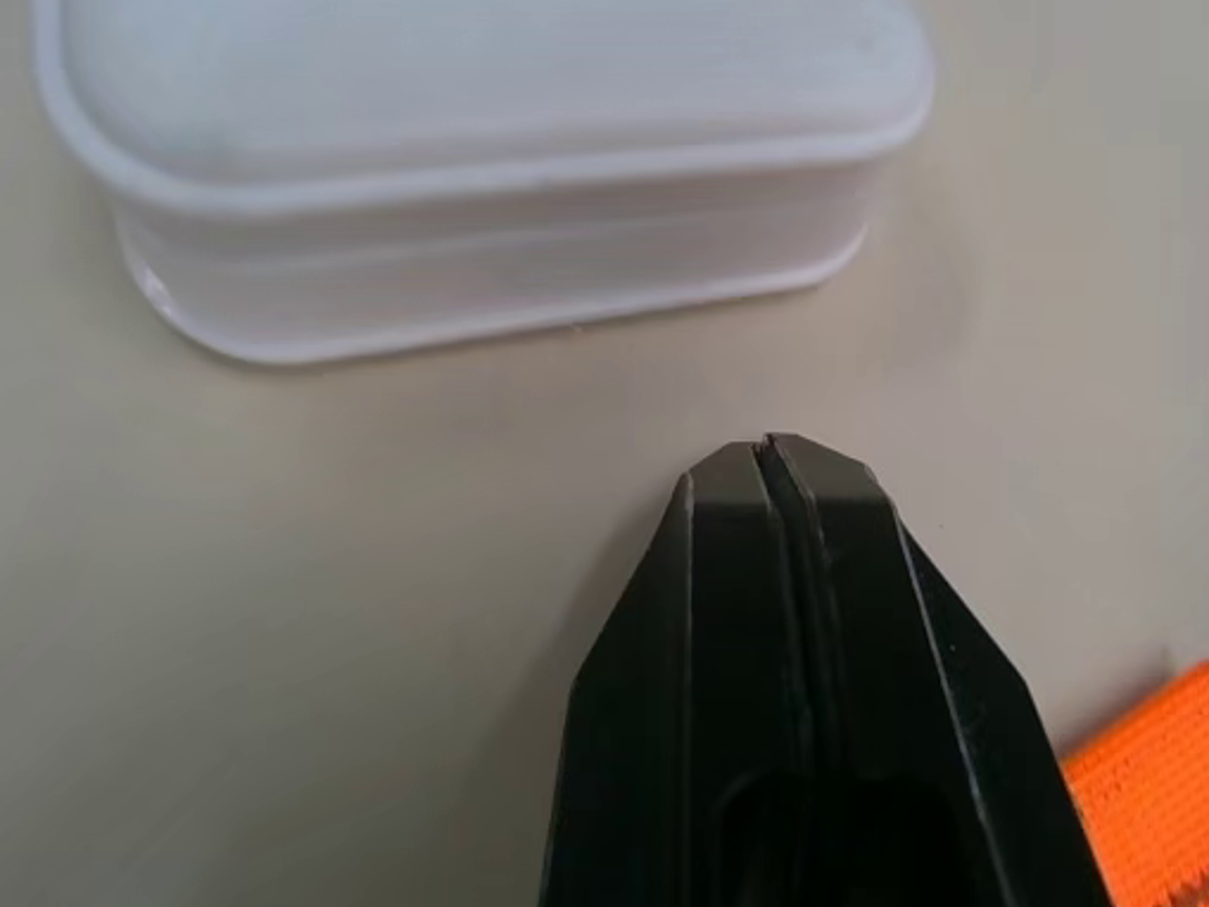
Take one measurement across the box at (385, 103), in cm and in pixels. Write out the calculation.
Physical span: about 8.1 cm
Edge pixels: (46, 103), (929, 103)
Apparent span = 929 - 46 = 883 px
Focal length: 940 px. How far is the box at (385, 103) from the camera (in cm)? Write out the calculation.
Distance from the camera = focal length * physical span / apparent span = 940 * 8.1 / 883 = 8.6 cm
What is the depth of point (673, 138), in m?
0.084
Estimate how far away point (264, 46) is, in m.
0.079
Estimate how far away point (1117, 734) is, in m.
0.094
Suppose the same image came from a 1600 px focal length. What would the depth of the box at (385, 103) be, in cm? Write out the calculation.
Distance from the camera = focal length * physical span / apparent span = 1600 * 8.1 / 883 = 14.7 cm
